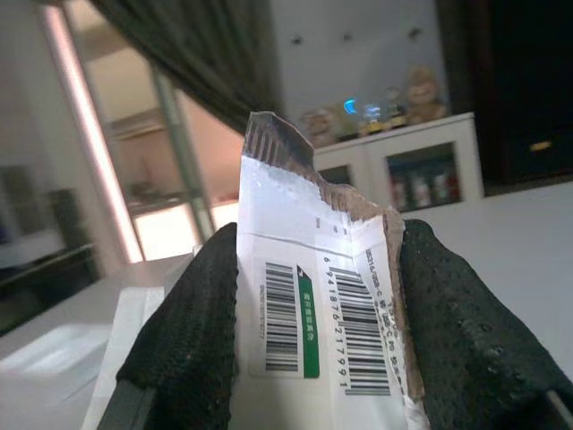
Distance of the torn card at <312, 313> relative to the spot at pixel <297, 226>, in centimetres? 2.9
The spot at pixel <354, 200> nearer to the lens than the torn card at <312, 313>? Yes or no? no
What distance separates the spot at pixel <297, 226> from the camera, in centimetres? 10.8
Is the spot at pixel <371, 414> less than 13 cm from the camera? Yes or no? yes
